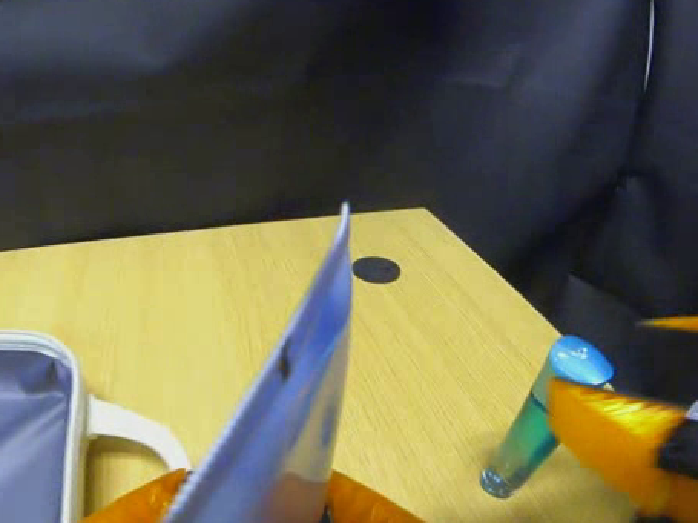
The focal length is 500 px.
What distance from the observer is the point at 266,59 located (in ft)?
1.528

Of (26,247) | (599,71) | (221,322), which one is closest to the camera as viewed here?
(221,322)

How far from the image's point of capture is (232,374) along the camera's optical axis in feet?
1.195

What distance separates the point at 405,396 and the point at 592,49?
1.850 feet

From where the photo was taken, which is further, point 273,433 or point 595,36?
point 595,36

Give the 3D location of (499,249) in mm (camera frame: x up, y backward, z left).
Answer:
(21, -703, -226)

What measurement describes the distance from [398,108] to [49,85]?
0.387 meters

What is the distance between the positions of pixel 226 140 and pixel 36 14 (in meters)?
0.262

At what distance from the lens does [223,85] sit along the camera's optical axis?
466 mm

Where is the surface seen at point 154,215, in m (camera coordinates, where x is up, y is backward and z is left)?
(0.062, -0.528, 0.224)

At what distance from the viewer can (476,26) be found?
1.671ft

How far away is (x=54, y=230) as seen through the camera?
1.601 feet

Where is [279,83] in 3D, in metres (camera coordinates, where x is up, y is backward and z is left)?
(0.217, -0.487, 0.068)

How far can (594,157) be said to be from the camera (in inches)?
26.01

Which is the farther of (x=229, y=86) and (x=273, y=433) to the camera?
(x=229, y=86)

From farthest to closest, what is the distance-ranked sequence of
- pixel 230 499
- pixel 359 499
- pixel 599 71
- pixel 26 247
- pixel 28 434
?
pixel 599 71
pixel 26 247
pixel 28 434
pixel 359 499
pixel 230 499

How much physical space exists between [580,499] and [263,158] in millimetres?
489

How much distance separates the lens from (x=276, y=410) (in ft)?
0.264

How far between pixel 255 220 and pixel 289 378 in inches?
20.10

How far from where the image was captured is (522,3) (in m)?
0.502

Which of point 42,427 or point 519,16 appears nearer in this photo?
point 42,427

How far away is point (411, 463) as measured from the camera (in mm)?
306

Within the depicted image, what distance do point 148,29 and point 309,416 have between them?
0.468 metres
